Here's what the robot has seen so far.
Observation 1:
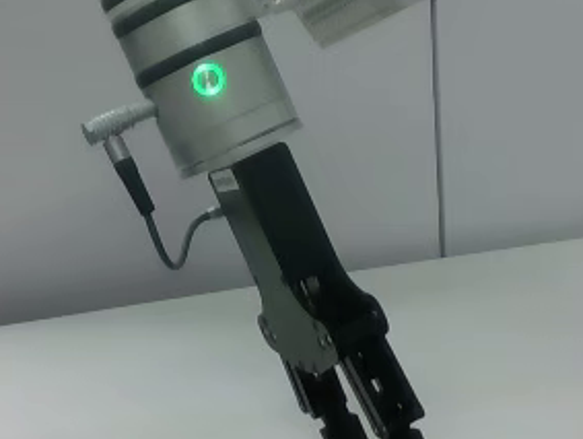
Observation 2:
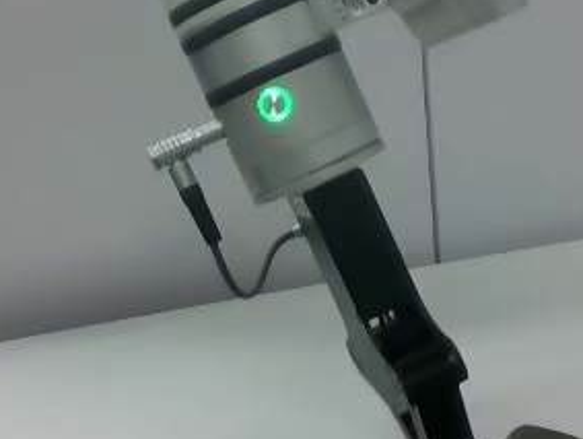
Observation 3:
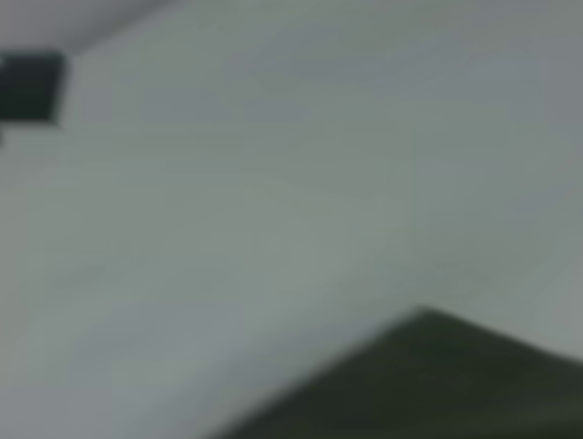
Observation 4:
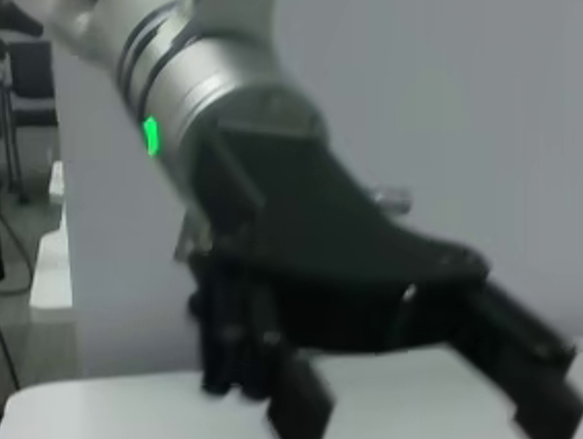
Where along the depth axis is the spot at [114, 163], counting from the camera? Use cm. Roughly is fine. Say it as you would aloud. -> Eighty-two centimetres.
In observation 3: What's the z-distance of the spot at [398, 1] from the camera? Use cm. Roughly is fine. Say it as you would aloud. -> Eighty-seven centimetres.
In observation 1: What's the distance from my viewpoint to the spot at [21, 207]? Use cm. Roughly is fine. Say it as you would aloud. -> Eighty-four centimetres.
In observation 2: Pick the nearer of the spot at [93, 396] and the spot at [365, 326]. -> The spot at [365, 326].
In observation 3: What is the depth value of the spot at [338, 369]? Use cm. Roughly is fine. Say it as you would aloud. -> Forty-five centimetres.
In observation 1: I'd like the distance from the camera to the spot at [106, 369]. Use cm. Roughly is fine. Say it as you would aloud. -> Seventy-four centimetres.
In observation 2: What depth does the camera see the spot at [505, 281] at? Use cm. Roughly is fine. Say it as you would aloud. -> Eighty-five centimetres.
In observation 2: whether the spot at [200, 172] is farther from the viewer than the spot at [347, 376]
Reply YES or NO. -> YES.
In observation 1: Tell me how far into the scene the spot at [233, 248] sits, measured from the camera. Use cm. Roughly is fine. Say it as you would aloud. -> Eighty-eight centimetres.
